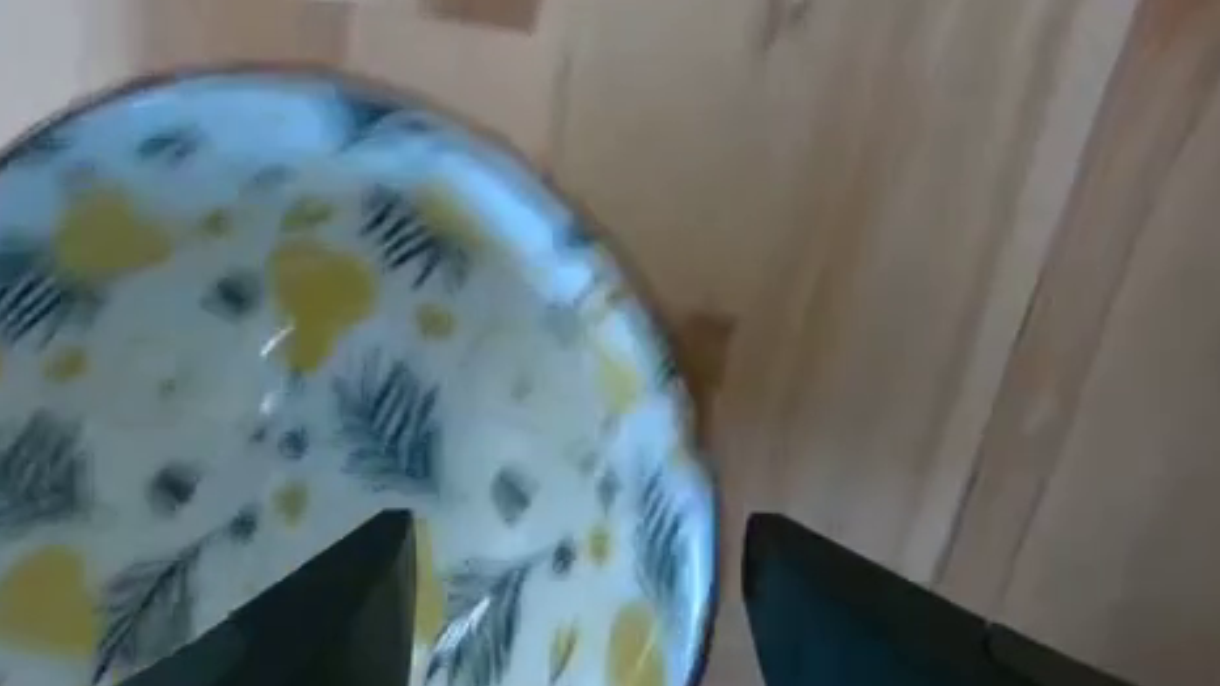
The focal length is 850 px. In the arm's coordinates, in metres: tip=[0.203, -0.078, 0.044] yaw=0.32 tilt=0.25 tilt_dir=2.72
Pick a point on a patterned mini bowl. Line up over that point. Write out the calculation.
Patterned mini bowl: pixel (278, 430)
Going straight down, the gripper lands at: (623, 468)
Gap right in the image ≈ -0.063 m
Gap up in the image ≈ 0.007 m
Image right, in the arm's axes = (cos(yaw), sin(yaw)) = (cos(0.32), sin(0.32)) = (0.949, 0.315)
Image up, in the arm's axes = (-sin(yaw), cos(yaw)) = (-0.315, 0.949)
Move = gap right · image right + gap up · image up = -0.063 · (0.949, 0.315) + 0.007 · (-0.315, 0.949) = (-0.062, -0.013) m
Goal = tip + move = (0.203, -0.078) + (-0.062, -0.013) = (0.141, -0.091) m
Length of the move = √((-0.062)² + (-0.013)²) = 0.063 m
Already lined up (within 0.02 m)? 0.063 ≥ 0.02, so no
